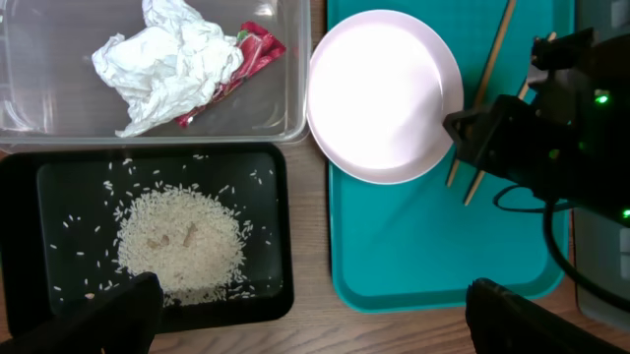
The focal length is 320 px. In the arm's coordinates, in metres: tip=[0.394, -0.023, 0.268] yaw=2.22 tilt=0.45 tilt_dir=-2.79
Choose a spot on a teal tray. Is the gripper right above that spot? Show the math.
Teal tray: at (416, 244)
Spot straight below the gripper: (281, 200)
Gap right in the picture ≈ 0.164 m
Gap up in the picture ≈ -0.055 m
Picture right, in the arm's axes = (cos(yaw), sin(yaw)) = (cos(2.22), sin(2.22)) = (-0.605, 0.797)
Picture up, in the arm's axes = (-sin(yaw), cos(yaw)) = (-0.797, -0.605)
Move = gap right × picture right + gap up × picture up = 0.164 × (-0.605, 0.797) + (-0.055) × (-0.797, -0.605) = (-0.055, 0.164) m
Goal = tip + move = (0.394, -0.023) + (-0.055, 0.164) = (0.339, 0.141) m
Length of the move = √((-0.055)² + 0.164²) = 0.173 m
Lined up (within 0.02 m)? 0.173 ≥ 0.02, so no
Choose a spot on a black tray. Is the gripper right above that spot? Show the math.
Black tray: at (51, 181)
Spot straight below the gripper: (281, 200)
Gap right in the picture ≈ -0.239 m
Gap up in the picture ≈ 0.019 m
Picture right, in the arm's axes = (cos(yaw), sin(yaw)) = (cos(2.22), sin(2.22)) = (-0.605, 0.797)
Picture up, in the arm's axes = (-sin(yaw), cos(yaw)) = (-0.797, -0.605)
Move = gap right × picture right + gap up × picture up = -0.239 × (-0.605, 0.797) + 0.019 × (-0.797, -0.605) = (0.129, -0.202) m
Goal = tip + move = (0.394, -0.023) + (0.129, -0.202) = (0.523, -0.225) m
Length of the move = √(0.129² + (-0.202)²) = 0.240 m
Lined up (within 0.02 m)? 0.240 ≥ 0.02, so no
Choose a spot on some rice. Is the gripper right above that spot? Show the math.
Rice: at (193, 264)
Spot straight below the gripper: (281, 200)
Gap right in the picture ≈ -0.096 m
Gap up in the picture ≈ -0.072 m
Picture right, in the arm's axes = (cos(yaw), sin(yaw)) = (cos(2.22), sin(2.22)) = (-0.605, 0.797)
Picture up, in the arm's axes = (-sin(yaw), cos(yaw)) = (-0.797, -0.605)
Move = gap right × picture right + gap up × picture up = -0.096 × (-0.605, 0.797) + (-0.072) × (-0.797, -0.605) = (0.115, -0.033) m
Goal = tip + move = (0.394, -0.023) + (0.115, -0.033) = (0.509, -0.056) m
Length of the move = √(0.115² + (-0.033)²) = 0.120 m
Lined up (within 0.02 m)? 0.120 ≥ 0.02, so no
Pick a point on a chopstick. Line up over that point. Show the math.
Chopstick: at (502, 29)
Spot straight below the gripper: (281, 200)
Gap right in the picture ≈ 0.264 m
Gap up in the picture ≈ 0.207 m
Picture right, in the arm's axes = (cos(yaw), sin(yaw)) = (cos(2.22), sin(2.22)) = (-0.605, 0.797)
Picture up, in the arm's axes = (-sin(yaw), cos(yaw)) = (-0.797, -0.605)
Move = gap right × picture right + gap up × picture up = 0.264 × (-0.605, 0.797) + 0.207 × (-0.797, -0.605) = (-0.325, 0.085) m
Goal = tip + move = (0.394, -0.023) + (-0.325, 0.085) = (0.069, 0.062) m
Length of the move = √((-0.325)² + 0.085²) = 0.336 m
Lined up before the move (within 0.02 m)? 0.336 ≥ 0.02, so no
